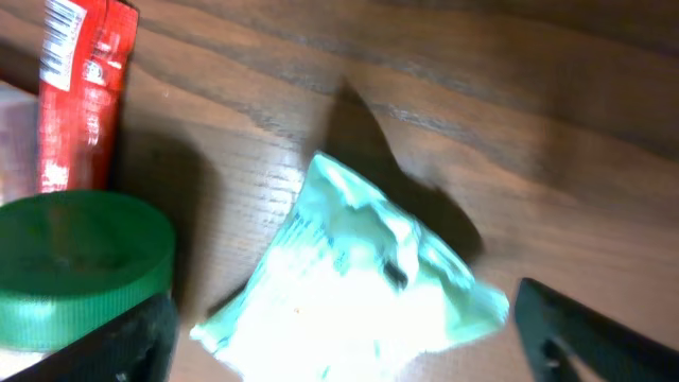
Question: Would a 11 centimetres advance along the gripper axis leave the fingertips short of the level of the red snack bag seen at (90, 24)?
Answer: no

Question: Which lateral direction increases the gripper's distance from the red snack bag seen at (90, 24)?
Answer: right

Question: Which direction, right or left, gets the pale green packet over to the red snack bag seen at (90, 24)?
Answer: left

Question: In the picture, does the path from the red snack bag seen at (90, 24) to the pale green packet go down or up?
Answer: down

